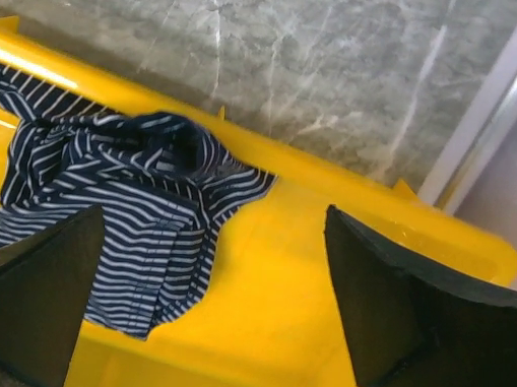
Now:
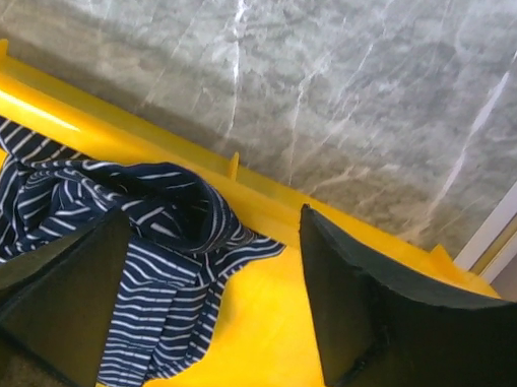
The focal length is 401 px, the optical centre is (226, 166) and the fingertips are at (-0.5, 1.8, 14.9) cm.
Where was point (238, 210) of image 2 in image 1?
[227, 144]
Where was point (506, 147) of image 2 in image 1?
[449, 91]
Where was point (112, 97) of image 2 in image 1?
[111, 65]
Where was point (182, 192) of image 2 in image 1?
[177, 133]
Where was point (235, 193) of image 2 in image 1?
[223, 131]
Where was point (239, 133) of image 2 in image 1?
[223, 92]
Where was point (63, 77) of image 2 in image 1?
[67, 50]
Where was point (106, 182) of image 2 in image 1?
[113, 129]
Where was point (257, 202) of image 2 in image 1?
[244, 139]
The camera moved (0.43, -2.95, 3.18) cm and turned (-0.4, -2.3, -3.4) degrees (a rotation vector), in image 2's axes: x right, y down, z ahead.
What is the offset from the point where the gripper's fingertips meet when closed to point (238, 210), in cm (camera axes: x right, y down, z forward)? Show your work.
In image 1: (227, 144)
Lens distortion: small
Without the rotation = (227, 144) rotated by (0.4, 2.3, 3.4) degrees = (244, 142)
Parallax in y = 142 - 210 = -68 px
Pixels from centre = 142 - 166 = -24 px
Depth = (focal length * move down - pixels from centre * move ahead) / parallax = (401 * (-2.95) - (-24) * 3.18) / (-68) = (-1182.95 - (-76.32)) / (-68) = -1106.63 / (-68) = 16.3 cm
Right of the camera = (x - centre x) * depth / focal length = (238 - 226) * 16.3 / 401 = 0.5 cm
Down from the camera = (y - centre y) * depth / focal length = (210 - 166) * 16.3 / 401 = 1.8 cm
From the fingertips = (right, down, depth) - fingertips = (0.5, 1.8, 16.3) - (-0.5, 1.8, 14.9) = (1.0, 0.0, 1.4) cm
Between the fingers? maybe
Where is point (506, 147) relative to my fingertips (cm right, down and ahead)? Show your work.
In image 1: (449, 91)
Lens distortion: small
Without the rotation = (449, 91) rotated by (0.4, 2.3, 3.4) degrees = (475, 100)
Parallax in y = 100 - 147 = -47 px
Pixels from centre = 100 - 166 = -66 px
Depth = (focal length * move down - pixels from centre * move ahead) / parallax = (401 * (-2.95) - (-66) * 3.18) / (-47) = (-1182.95 - (-209.88)) / (-47) = -973.07 / (-47) = 20.7 cm
Right of the camera: about 14.7 cm
Down from the camera: about -1.0 cm
From the fingertips = (right, down, depth) - fingertips = (14.7, -1.0, 20.7) - (-0.5, 1.8, 14.9) = (15.2, -2.8, 5.8) cm
Between the fingers? no
